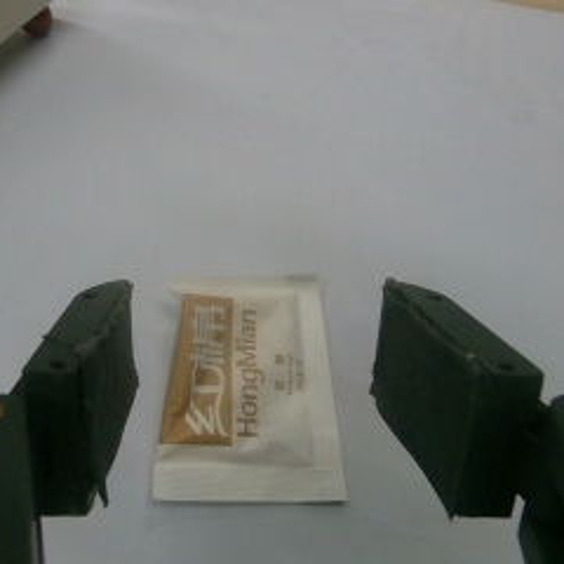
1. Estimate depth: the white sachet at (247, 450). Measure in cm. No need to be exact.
14
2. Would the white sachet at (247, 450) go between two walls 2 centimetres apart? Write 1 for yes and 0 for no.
0
